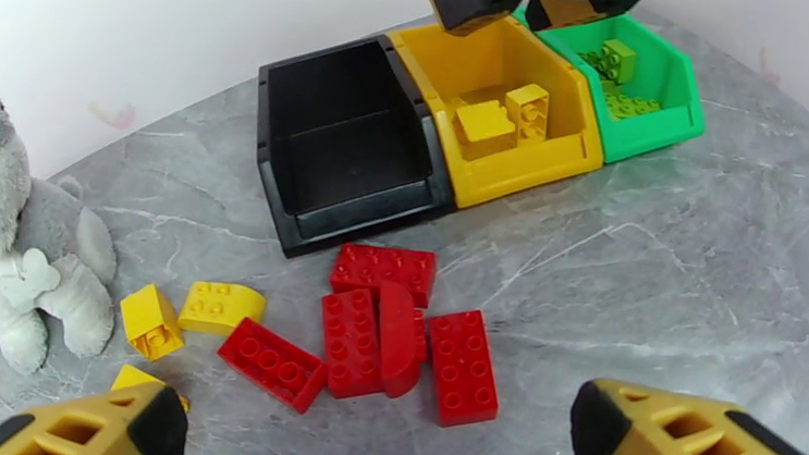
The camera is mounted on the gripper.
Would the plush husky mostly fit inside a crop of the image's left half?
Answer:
yes
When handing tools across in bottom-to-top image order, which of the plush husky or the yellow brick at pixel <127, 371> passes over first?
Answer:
the yellow brick
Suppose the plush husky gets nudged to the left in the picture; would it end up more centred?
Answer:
no
